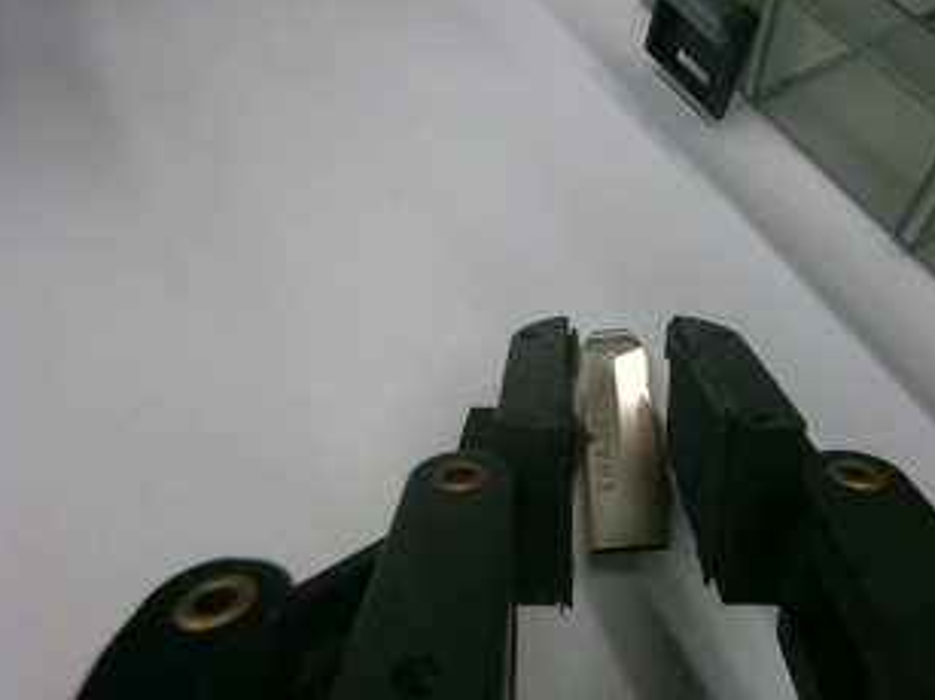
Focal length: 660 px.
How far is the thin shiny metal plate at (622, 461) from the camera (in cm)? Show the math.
Physical size ≈ 3.4 cm
Edge pixels: (612, 329), (632, 550)
Apparent size = √((632 - 612)² + (550 - 329)²) = 222 px
Distance from the camera = focal length × physical size / apparent size = 660 × 3.4 / 222 = 10.1 cm
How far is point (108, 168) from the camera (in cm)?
15.3
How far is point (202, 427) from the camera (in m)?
0.119
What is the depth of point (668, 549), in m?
0.104
